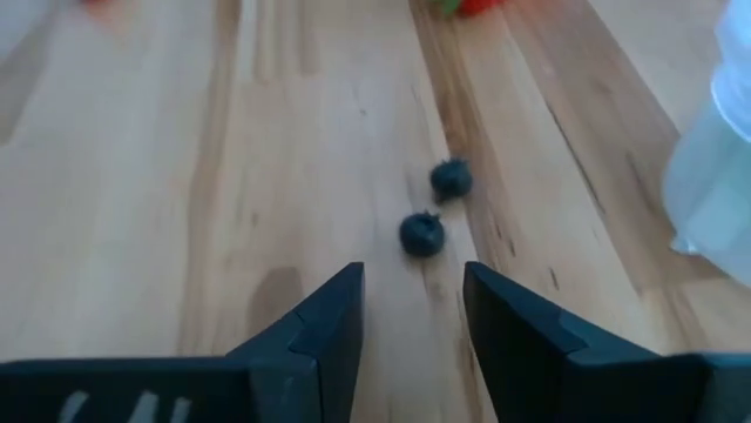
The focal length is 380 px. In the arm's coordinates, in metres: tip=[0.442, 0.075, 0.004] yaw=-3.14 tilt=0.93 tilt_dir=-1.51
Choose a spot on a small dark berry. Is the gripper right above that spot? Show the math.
Small dark berry: at (420, 229)
Spot straight below the gripper: (415, 295)
Gap right in the image ~ 0.002 m
Gap up in the image ~ 0.017 m
Image right, in the arm's axes = (cos(yaw), sin(yaw)) = (cos(-3.14), sin(-3.14)) = (-1.000, -0.002)
Image up, in the arm's axes = (-sin(yaw), cos(yaw)) = (0.002, -1.000)
Move = gap right * image right + gap up * image up = 0.002 * (-1.000, -0.002) + 0.017 * (0.002, -1.000) = (-0.002, -0.017) m
Target = tip + move = (0.442, 0.075) + (-0.002, -0.017) = (0.440, 0.058) m
Length of the move = sqrt((-0.002)**2 + (-0.017)**2) = 0.017 m
Lined up (within 0.02 m)? 0.017 < 0.02, so yes
